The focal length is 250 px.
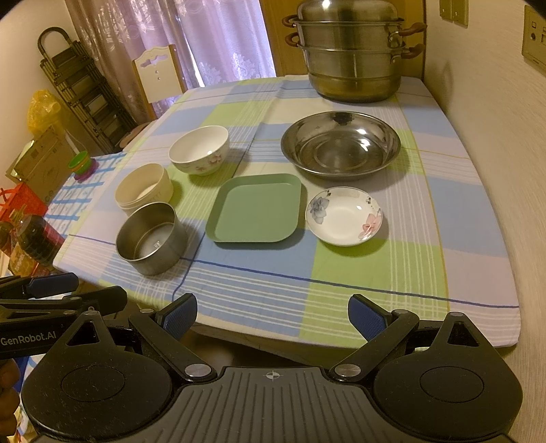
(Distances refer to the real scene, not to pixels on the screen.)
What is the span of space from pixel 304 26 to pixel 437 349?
0.66m

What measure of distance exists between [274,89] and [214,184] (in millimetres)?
434

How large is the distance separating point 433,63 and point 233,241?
74.3 cm

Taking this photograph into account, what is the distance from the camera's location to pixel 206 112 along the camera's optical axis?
0.68 metres

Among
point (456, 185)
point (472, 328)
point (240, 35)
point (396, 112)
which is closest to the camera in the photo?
point (472, 328)

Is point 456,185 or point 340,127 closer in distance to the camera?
point 456,185

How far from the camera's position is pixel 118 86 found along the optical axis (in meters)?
1.75

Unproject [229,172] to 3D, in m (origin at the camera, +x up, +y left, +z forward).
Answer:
(0.121, 0.079, 0.477)

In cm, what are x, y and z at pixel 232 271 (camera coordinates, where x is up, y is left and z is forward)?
(-4.8, 5.3, 34.1)

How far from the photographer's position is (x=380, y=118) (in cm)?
50.0

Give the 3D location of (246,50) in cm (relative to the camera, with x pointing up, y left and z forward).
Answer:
(126.5, 16.6, 140.3)

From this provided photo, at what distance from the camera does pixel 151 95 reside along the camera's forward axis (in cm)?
147.4

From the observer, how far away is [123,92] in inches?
71.21

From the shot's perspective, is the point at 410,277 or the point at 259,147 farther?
the point at 259,147

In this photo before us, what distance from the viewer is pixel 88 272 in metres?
0.39

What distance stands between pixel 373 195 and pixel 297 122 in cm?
22.2

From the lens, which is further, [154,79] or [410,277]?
[154,79]

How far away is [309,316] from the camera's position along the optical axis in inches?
11.10

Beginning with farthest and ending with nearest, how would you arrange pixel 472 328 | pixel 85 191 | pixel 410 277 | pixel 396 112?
pixel 85 191, pixel 396 112, pixel 410 277, pixel 472 328

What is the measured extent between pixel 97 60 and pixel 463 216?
108.20 inches

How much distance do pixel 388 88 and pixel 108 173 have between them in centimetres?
136.5

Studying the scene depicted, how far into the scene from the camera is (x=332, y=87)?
536 mm

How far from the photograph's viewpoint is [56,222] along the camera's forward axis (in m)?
1.05
